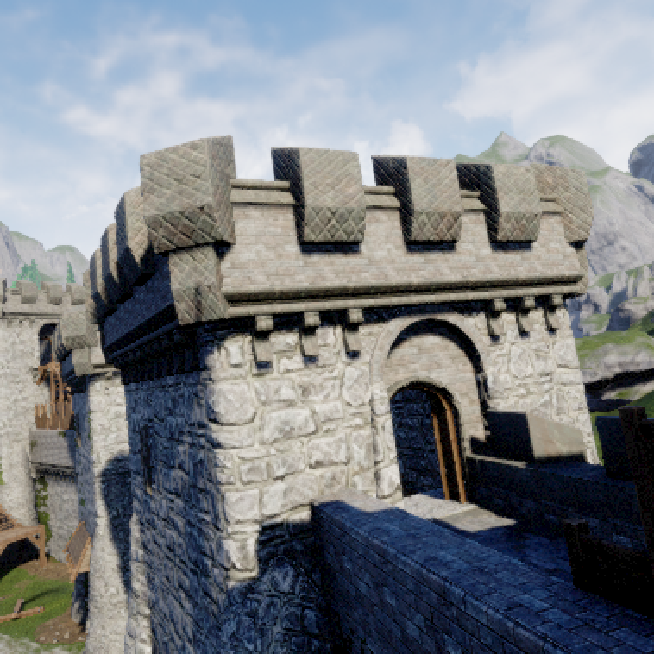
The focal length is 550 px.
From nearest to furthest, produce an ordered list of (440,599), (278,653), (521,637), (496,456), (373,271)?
(521,637) < (440,599) < (278,653) < (373,271) < (496,456)

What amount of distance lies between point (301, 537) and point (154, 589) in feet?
25.0

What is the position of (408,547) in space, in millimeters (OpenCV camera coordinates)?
(1001, 2745, 7284)

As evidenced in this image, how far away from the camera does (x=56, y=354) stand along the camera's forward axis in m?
33.9

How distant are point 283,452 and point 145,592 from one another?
30.8ft

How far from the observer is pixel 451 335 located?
13174mm

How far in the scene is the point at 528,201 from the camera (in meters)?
13.2

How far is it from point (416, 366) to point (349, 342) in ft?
7.15

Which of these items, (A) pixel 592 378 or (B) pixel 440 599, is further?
(A) pixel 592 378

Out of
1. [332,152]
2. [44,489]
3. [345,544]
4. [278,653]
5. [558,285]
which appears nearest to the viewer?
[345,544]

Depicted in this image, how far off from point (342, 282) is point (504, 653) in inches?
273

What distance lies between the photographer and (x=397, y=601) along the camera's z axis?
24.0 ft

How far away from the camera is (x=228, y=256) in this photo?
9.82m

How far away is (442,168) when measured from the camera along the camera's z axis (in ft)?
39.2

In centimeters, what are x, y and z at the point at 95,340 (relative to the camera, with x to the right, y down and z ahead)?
(-1150, 63, 2698)

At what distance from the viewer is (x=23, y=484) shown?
152 feet

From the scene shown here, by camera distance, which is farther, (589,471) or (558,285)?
(558,285)

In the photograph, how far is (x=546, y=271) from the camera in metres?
13.9

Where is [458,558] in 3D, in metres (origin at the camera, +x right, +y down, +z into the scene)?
(1.50, 2.64, 6.74)

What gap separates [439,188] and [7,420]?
46843 mm

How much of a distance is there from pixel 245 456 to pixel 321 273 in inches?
145

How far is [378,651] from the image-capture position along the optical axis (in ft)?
26.5

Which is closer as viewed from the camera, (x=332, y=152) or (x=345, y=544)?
(x=345, y=544)
